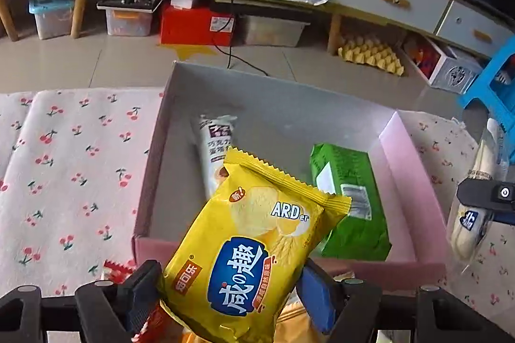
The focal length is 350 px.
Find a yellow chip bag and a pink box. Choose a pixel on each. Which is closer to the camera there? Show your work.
Yellow chip bag: at (229, 278), depth ≈ 13.1 cm
Pink box: at (284, 116), depth ≈ 36.1 cm
Compare the depths: 13.1 < 36.1
Answer: yellow chip bag
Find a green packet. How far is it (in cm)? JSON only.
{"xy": [339, 169], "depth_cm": 26.9}
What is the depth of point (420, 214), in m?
0.291
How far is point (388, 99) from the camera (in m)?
1.058
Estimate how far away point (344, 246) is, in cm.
24.4
